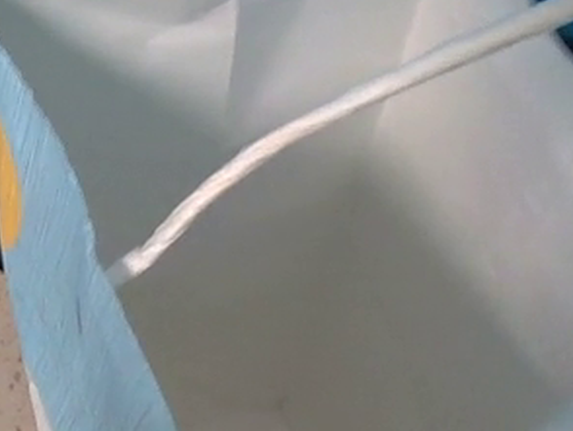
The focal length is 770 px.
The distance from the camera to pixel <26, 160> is 13.1 cm.
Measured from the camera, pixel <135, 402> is 10.6 cm away.
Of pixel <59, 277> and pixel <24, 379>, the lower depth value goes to pixel <59, 277>.
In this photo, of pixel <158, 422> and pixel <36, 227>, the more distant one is pixel <36, 227>.
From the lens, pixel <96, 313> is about 11.5 cm away.
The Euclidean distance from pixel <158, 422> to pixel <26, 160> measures 5.6 cm.
